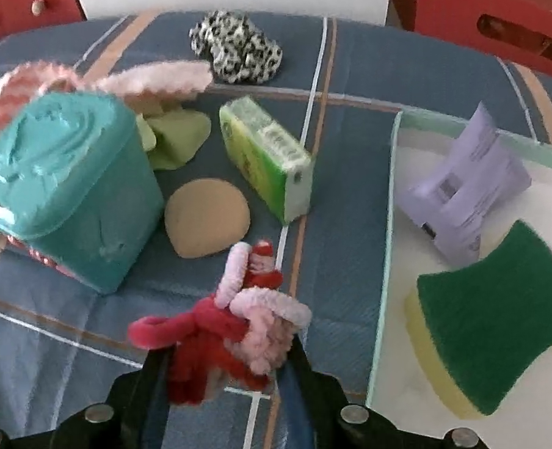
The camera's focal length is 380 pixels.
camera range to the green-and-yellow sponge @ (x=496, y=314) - 0.16 metres
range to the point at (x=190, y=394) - 0.10 metres
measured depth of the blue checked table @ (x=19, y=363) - 0.17 metres
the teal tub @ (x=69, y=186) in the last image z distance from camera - 0.13 metres
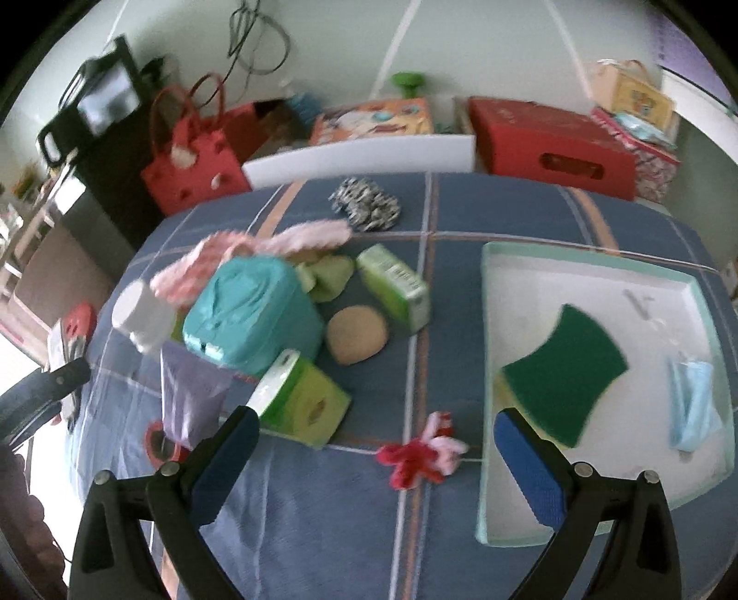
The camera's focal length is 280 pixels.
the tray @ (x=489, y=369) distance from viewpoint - 0.17 metres
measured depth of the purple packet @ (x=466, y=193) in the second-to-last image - 0.18 metres
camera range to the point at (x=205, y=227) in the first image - 0.21 metres
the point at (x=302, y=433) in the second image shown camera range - 0.17 metres
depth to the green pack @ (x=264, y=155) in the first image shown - 0.19 metres
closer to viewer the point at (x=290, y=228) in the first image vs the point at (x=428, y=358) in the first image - the point at (x=428, y=358) in the first image
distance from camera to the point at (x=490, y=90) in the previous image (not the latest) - 0.30 metres
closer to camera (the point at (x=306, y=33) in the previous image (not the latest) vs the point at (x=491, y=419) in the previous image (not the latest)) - the point at (x=491, y=419) in the previous image (not the latest)
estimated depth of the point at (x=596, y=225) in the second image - 0.26 metres
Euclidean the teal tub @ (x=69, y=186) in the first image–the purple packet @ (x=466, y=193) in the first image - 0.19 metres
